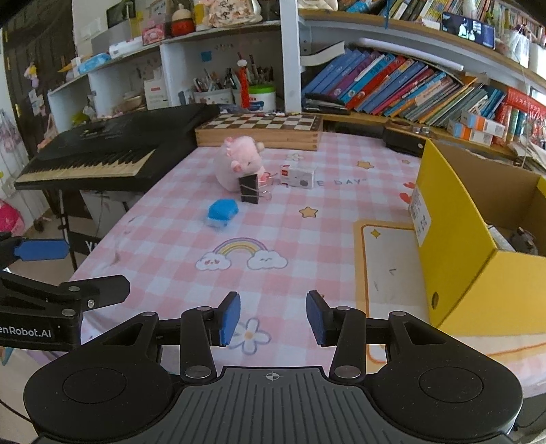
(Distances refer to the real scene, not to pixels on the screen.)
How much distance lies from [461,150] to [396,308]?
9.24 inches

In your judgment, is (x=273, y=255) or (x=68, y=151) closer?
(x=273, y=255)

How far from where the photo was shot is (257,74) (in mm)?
733

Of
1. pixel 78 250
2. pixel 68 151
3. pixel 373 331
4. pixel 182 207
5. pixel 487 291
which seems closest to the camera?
pixel 373 331

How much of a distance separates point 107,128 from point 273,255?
785mm

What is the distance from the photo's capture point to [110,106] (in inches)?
32.61

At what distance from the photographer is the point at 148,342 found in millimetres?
65

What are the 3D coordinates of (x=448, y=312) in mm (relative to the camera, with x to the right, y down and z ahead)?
(152, 66, 178)

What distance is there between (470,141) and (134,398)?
82.9 centimetres

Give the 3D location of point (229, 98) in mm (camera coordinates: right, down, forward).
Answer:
(-154, -472, 775)

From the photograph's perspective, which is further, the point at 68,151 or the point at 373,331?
the point at 68,151

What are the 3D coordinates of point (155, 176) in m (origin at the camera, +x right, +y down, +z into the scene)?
(-0.242, -0.122, 0.471)

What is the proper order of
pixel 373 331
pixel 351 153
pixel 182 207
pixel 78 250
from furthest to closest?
pixel 78 250 > pixel 351 153 > pixel 182 207 > pixel 373 331

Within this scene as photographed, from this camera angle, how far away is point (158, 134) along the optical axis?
0.575m

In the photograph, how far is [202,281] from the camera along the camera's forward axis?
27.1 centimetres

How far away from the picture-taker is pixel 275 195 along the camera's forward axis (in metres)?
0.393

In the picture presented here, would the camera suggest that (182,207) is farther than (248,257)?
Yes

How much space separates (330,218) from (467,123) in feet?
1.869

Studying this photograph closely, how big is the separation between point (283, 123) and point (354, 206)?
289mm

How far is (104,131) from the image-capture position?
0.665 meters

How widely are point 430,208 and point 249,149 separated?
0.798 feet

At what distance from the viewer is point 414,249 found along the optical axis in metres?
0.292

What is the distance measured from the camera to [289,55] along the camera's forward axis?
0.508 m
